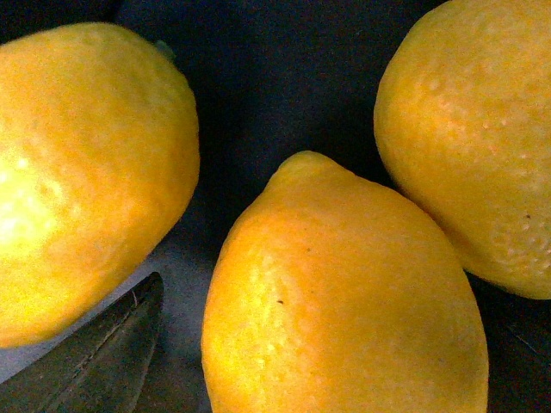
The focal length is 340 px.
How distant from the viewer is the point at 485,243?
2.70 inches

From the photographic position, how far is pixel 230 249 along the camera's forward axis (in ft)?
0.23

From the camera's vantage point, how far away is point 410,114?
0.228ft

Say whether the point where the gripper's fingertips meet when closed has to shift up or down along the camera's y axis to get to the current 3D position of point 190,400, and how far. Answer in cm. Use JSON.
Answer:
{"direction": "down", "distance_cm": 4.2}

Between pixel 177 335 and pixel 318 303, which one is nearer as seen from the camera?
pixel 318 303

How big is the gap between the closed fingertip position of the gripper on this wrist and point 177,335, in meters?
0.05

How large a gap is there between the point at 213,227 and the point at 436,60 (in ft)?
0.25

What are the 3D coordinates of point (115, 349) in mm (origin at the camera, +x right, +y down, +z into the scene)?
(-35, 30, 74)

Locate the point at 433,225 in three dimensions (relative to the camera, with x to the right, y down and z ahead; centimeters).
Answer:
(3.2, 0.3, 7.0)

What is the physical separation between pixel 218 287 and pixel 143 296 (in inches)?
1.20

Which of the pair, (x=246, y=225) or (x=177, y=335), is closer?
(x=246, y=225)

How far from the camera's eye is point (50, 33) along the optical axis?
0.06m

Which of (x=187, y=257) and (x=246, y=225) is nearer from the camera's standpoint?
(x=246, y=225)

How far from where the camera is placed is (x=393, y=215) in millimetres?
66

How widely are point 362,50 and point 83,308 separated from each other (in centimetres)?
10.3

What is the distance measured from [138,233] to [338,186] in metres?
0.04

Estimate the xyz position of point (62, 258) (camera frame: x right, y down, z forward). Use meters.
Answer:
(-0.038, 0.008, 0.060)

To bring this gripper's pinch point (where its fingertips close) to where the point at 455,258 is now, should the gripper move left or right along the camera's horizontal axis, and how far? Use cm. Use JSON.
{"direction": "right", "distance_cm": 2.9}

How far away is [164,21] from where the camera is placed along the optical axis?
4.15 inches

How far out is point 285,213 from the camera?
6.6 cm

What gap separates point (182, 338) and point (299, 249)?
7.4 cm

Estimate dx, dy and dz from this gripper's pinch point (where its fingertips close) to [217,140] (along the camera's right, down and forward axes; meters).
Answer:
(-0.027, -0.045, 0.011)

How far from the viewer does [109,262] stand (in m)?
0.07

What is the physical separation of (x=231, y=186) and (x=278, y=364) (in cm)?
6.8

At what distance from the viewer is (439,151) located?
0.07m
